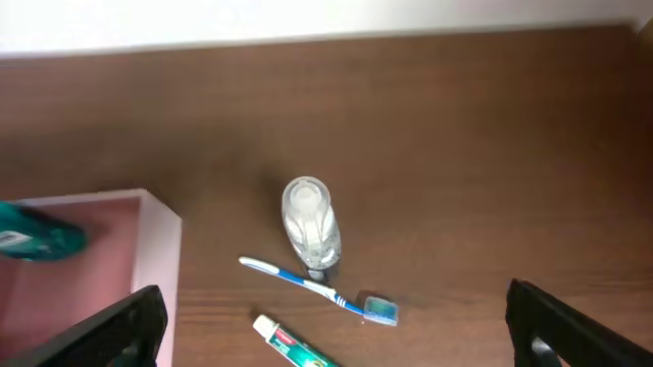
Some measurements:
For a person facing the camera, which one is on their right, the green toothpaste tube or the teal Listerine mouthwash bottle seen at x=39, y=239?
the teal Listerine mouthwash bottle
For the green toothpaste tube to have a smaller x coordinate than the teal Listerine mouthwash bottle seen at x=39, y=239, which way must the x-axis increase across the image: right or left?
left
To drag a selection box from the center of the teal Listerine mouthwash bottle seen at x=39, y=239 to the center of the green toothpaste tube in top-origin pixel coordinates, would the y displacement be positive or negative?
positive
